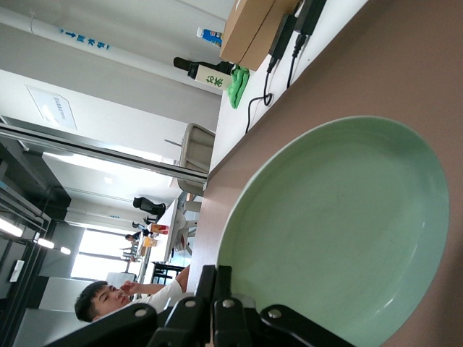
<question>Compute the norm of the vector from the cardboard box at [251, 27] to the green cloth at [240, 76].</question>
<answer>Around 262mm.</answer>
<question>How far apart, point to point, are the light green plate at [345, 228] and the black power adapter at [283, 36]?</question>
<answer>Around 704mm.</answer>
